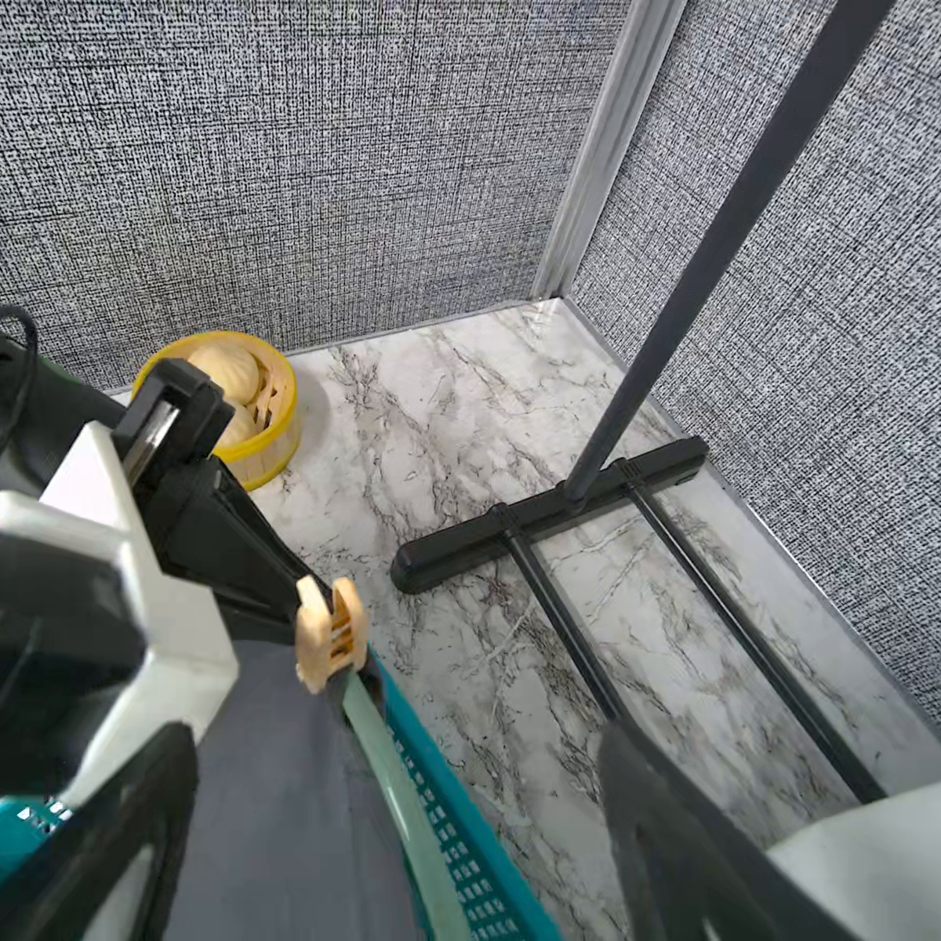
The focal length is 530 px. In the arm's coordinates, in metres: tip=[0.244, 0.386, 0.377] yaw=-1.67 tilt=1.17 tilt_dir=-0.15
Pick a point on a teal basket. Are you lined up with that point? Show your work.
Teal basket: at (501, 906)
Spot straight below the gripper: (339, 890)
Offset right in the image ≈ 0.089 m
Offset up in the image ≈ -0.010 m
Image right, in the arm's axes = (cos(yaw), sin(yaw)) = (cos(-1.67), sin(-1.67)) = (-0.099, -0.995)
Image up, in the arm's axes = (-sin(yaw), cos(yaw)) = (0.995, -0.099)
Move = offset right × image right + offset up × image up = 0.089 × (-0.099, -0.995) + (-0.010) × (0.995, -0.099) = (-0.019, -0.088) m
Target = tip + move = (0.244, 0.386) + (-0.019, -0.088) = (0.225, 0.298) m
Distance to move = √((-0.019)² + (-0.088)²) = 0.090 m
Lined up (within 0.02 m)? 0.090 ≥ 0.02, so no
